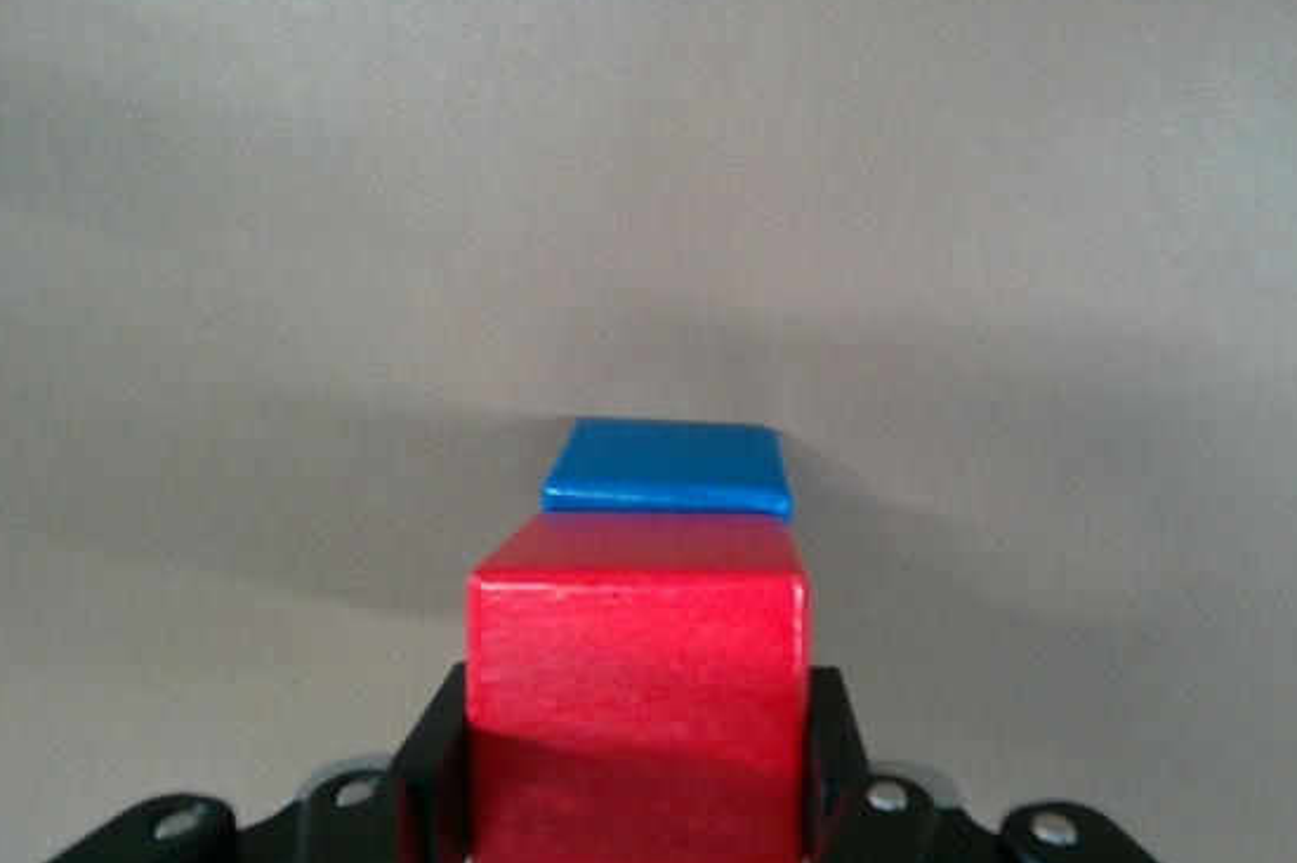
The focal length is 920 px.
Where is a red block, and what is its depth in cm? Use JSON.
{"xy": [637, 642], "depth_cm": 13.9}
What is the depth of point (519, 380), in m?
0.223
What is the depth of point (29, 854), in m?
0.253
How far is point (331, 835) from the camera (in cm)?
10.8
